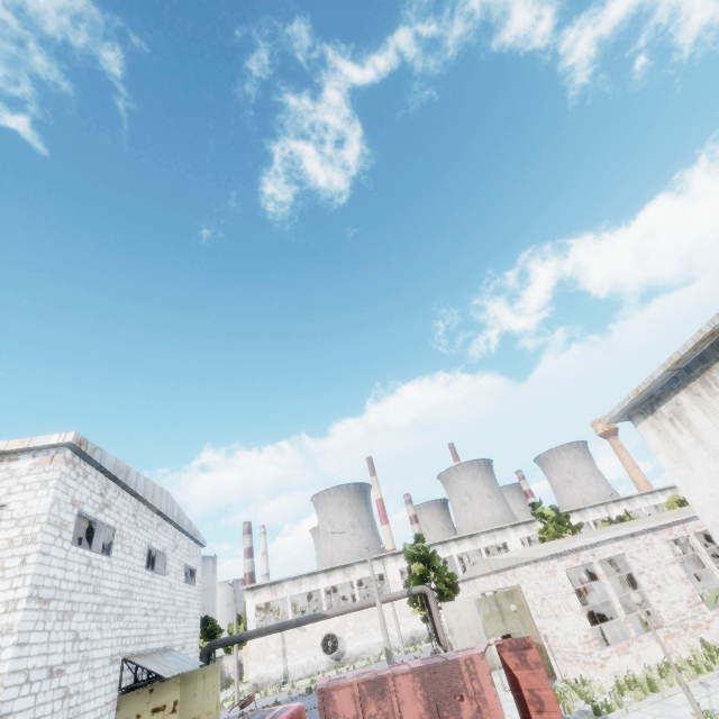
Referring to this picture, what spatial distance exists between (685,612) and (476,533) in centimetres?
3554

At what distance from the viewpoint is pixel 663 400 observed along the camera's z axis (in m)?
10.3

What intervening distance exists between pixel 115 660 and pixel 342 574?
3714 cm

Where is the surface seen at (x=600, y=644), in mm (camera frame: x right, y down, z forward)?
(11385, 13455, 16984)

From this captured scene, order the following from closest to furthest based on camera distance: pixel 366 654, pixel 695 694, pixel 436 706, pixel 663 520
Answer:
pixel 436 706 < pixel 695 694 < pixel 663 520 < pixel 366 654

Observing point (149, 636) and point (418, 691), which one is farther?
point (149, 636)

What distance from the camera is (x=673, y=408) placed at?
10031 millimetres

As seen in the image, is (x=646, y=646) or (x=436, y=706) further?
(x=646, y=646)

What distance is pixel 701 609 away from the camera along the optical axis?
1725cm

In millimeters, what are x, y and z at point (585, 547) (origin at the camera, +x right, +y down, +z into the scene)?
(11511, 9569, 18281)

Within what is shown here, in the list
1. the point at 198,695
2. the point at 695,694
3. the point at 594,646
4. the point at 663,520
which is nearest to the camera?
the point at 695,694

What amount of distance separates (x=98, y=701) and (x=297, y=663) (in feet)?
119

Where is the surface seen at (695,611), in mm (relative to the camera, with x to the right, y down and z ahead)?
(16057, 12036, 17156)

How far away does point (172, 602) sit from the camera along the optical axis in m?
19.1

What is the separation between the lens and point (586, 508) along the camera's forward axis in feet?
179

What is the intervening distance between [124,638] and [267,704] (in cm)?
2279

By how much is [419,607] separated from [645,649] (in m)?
18.0

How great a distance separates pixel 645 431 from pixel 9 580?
59.2 feet

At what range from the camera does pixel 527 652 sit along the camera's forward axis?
10.9 metres

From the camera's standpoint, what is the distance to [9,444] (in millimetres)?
10914

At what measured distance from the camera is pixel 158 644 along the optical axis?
16.8 meters

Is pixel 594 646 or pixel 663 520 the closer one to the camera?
pixel 594 646

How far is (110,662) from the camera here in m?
12.6
